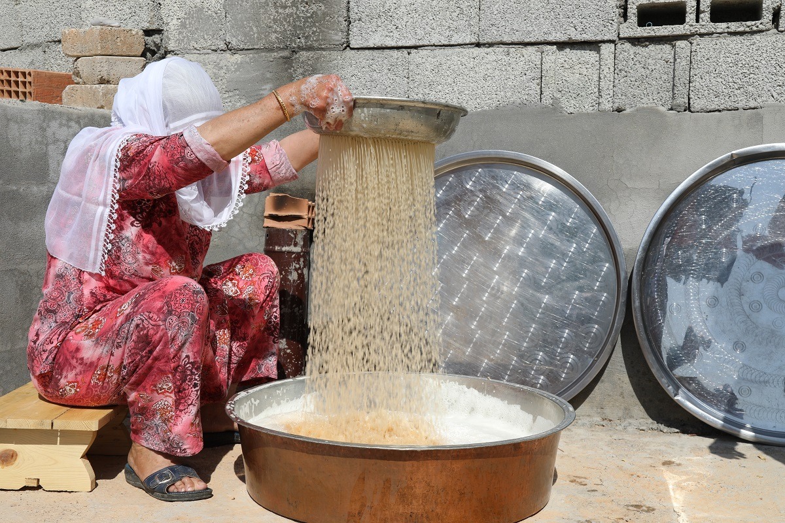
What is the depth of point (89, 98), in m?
3.62
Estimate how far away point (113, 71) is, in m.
3.69
